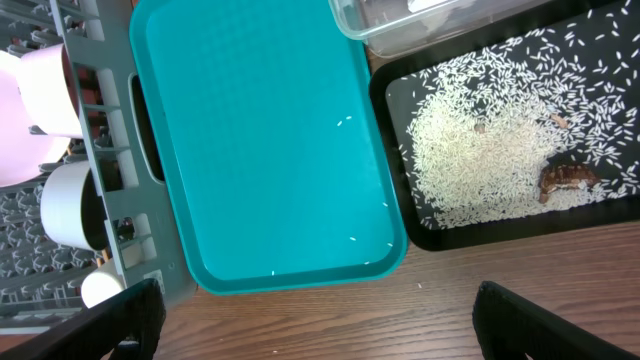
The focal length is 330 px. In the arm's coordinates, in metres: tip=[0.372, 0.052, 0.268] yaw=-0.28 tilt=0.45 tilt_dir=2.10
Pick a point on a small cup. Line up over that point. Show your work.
Small cup: pixel (72, 208)
Spot straight below the gripper: (400, 183)
Error right in the image ≈ -0.338 m
Error up in the image ≈ -0.031 m
Image right, in the arm's axes = (cos(yaw), sin(yaw)) = (cos(-0.28), sin(-0.28)) = (0.961, -0.276)
Image up, in the arm's axes = (-sin(yaw), cos(yaw)) = (0.276, 0.961)
Move = error right × image right + error up × image up = -0.338 × (0.961, -0.276) + (-0.031) × (0.276, 0.961) = (-0.333, 0.063) m
Target = tip + move = (0.372, 0.052) + (-0.333, 0.063) = (0.039, 0.115) m
Length of the move = √((-0.333)² + 0.063²) = 0.339 m
Already lined up (within 0.02 m)? 0.339 ≥ 0.02, so no
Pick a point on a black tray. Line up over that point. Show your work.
Black tray: pixel (612, 211)
Spot straight below the gripper: (400, 183)
Error right in the image ≈ 0.180 m
Error up in the image ≈ -0.016 m
Image right, in the arm's axes = (cos(yaw), sin(yaw)) = (cos(-0.28), sin(-0.28)) = (0.961, -0.276)
Image up, in the arm's axes = (-sin(yaw), cos(yaw)) = (0.276, 0.961)
Move = error right × image right + error up × image up = 0.180 × (0.961, -0.276) + (-0.016) × (0.276, 0.961) = (0.169, -0.065) m
Target = tip + move = (0.372, 0.052) + (0.169, -0.065) = (0.541, -0.013) m
Length of the move = √(0.169² + (-0.065)²) = 0.181 m
Already lined up (within 0.02 m)? 0.181 ≥ 0.02, so no
